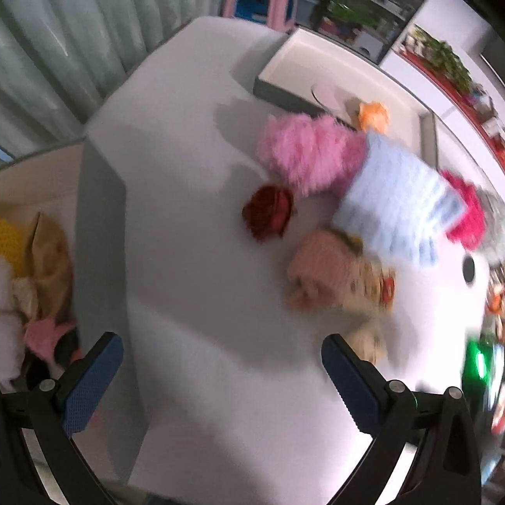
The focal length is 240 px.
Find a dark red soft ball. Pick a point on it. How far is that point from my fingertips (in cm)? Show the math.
Where the fingertips would meet: pixel (219, 327), depth ~ 13.1 cm
Dark red soft ball: pixel (268, 212), depth ~ 20.1 cm
Ahead = object depth - fingertip depth = 20.1 - 13.1 = 7.0 cm
Right of the fingertips ~ 4.2 cm
Down from the fingertips ~ -8.1 cm
Distance = sqrt(ahead**2 + right**2 + down**2) = sqrt(7.0**2 + 4.2**2 + (-8.1)**2) = 11.5 cm
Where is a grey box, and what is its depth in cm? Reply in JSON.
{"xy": [100, 249], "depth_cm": 17.0}
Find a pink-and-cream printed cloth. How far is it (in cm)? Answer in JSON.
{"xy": [331, 272], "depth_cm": 18.5}
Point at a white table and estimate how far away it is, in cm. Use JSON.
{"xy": [202, 272], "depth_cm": 22.8}
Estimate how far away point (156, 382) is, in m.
0.215
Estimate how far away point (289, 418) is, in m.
0.215
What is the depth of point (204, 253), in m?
0.230
